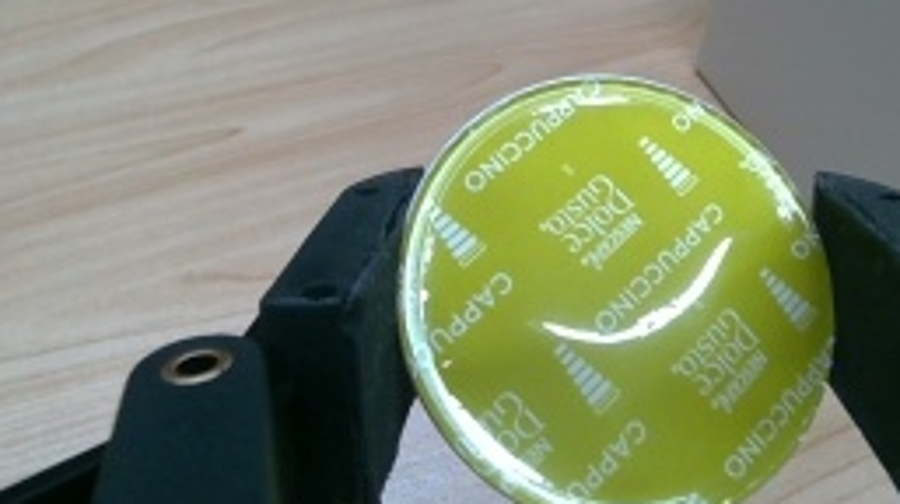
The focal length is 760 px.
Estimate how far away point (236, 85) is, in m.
0.28
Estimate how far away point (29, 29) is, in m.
0.29
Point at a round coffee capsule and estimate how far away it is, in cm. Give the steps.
Location: (614, 302)
Endpoints: (397, 304), (831, 304)
Apparent size = 831 − 397 = 434 px
Physical size ≈ 4.6 cm
Depth = focal length × physical size ÷ apparent size = 760 × 4.6 ÷ 434 = 8.1 cm
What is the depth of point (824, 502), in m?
0.19
